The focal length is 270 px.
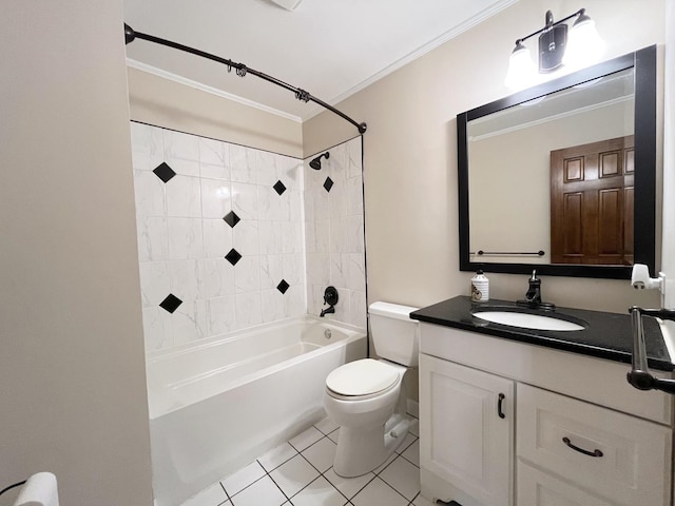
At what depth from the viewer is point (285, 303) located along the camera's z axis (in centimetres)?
245

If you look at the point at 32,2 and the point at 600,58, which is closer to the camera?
the point at 32,2

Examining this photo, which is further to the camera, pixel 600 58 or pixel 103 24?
pixel 600 58

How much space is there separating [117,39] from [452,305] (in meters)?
1.63

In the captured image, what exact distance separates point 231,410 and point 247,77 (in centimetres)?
208

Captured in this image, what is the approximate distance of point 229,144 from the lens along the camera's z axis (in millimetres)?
2107

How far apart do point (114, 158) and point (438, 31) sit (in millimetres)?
1692

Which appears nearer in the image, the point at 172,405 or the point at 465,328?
the point at 465,328

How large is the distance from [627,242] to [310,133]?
2.22 meters

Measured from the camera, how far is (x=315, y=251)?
2473mm

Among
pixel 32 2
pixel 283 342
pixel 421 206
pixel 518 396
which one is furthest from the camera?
pixel 283 342

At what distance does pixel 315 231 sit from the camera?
2.46 metres

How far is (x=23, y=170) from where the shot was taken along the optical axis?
0.68 metres

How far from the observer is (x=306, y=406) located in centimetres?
170

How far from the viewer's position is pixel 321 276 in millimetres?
2428

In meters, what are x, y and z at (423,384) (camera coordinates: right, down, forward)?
(0.39, 0.59, 1.22)

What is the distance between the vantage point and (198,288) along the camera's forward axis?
198cm

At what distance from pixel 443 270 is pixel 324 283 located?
110cm

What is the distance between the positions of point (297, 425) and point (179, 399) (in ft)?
2.31

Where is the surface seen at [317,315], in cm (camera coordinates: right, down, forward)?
(-18, 58, 248)

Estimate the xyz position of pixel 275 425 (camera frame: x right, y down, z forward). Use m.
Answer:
(-0.36, 1.00, 1.56)

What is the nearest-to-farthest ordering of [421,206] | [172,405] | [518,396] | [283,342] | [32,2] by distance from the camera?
[32,2]
[518,396]
[172,405]
[421,206]
[283,342]

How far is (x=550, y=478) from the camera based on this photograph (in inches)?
34.6
